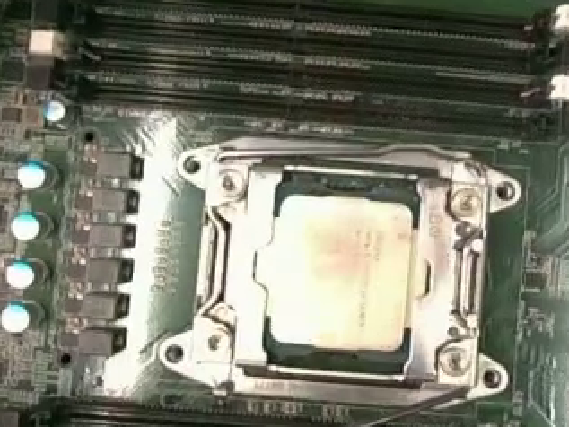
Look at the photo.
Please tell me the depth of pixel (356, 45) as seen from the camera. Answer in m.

0.215

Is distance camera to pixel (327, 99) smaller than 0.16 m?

No.

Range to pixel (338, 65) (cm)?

21.7

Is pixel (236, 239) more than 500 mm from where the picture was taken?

No.

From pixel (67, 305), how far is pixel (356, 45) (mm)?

117

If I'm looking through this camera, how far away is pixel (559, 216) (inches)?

8.3

